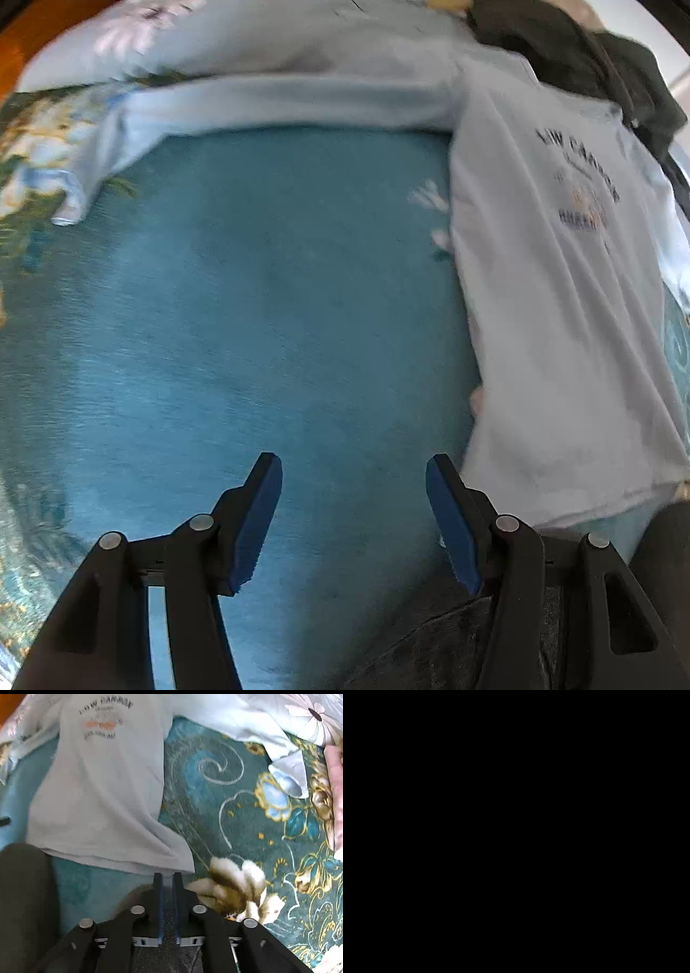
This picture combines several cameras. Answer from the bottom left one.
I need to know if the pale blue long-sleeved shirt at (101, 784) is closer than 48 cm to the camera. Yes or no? yes
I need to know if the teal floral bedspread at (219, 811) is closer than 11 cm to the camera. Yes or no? no
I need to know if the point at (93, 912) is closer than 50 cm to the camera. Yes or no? yes
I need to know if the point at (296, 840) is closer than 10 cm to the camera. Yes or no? no
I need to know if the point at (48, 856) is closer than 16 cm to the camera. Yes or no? no
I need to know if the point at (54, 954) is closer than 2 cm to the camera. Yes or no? no
